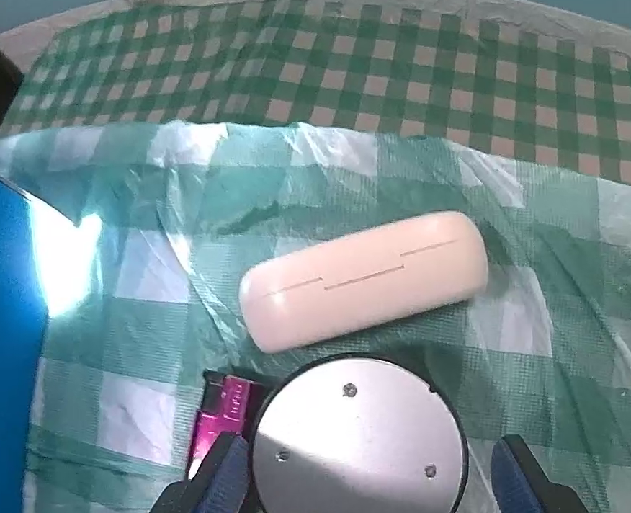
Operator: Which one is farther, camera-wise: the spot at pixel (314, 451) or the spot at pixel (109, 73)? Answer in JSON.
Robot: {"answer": "spot at pixel (109, 73)"}
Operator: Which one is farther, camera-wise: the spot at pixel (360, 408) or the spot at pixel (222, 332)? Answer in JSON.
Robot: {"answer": "spot at pixel (222, 332)"}
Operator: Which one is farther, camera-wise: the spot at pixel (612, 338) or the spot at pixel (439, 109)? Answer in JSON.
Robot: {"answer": "spot at pixel (439, 109)"}
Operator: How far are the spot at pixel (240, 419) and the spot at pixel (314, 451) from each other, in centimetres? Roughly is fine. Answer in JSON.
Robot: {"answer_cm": 3}
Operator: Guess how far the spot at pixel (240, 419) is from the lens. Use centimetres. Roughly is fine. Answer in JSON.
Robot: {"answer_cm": 13}
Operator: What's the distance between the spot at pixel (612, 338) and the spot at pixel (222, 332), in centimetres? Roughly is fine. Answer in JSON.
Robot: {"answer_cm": 14}
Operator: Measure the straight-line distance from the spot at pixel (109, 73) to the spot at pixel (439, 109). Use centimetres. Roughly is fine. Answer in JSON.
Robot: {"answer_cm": 59}
